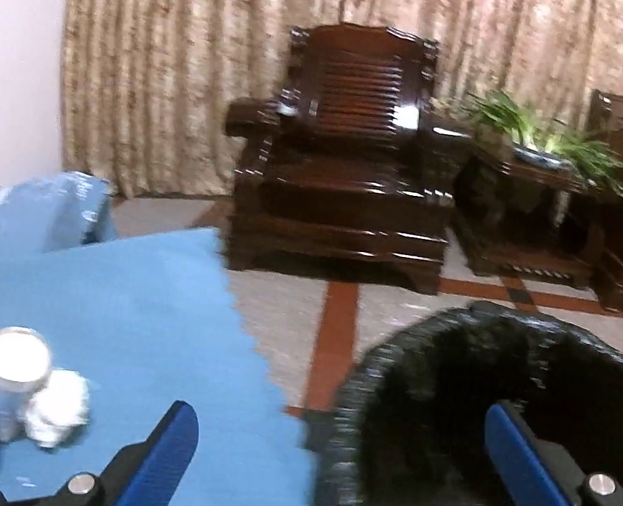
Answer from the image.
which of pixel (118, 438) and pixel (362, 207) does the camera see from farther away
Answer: pixel (362, 207)
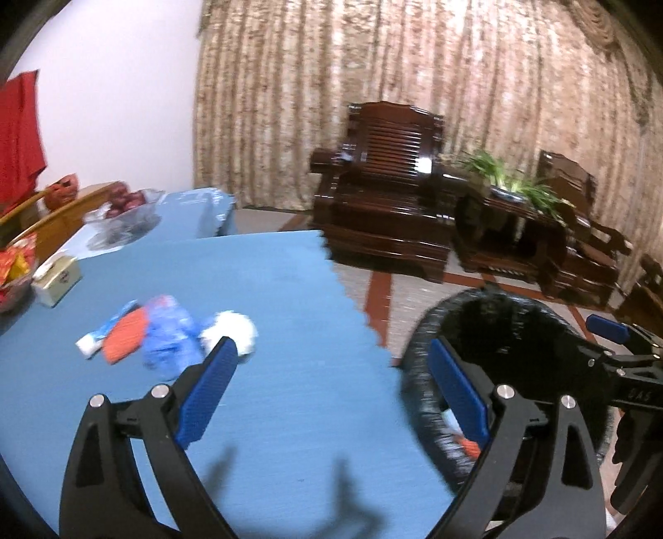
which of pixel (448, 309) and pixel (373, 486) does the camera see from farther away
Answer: pixel (448, 309)
